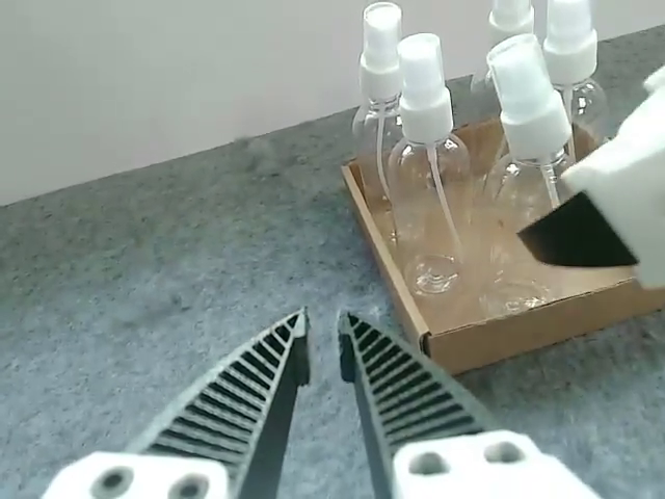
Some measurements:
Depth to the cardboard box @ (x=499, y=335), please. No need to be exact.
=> 222 millimeters
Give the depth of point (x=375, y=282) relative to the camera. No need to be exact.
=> 293 millimeters
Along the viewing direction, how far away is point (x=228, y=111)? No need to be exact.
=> 441 millimeters
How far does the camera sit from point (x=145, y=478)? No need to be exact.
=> 71 millimeters
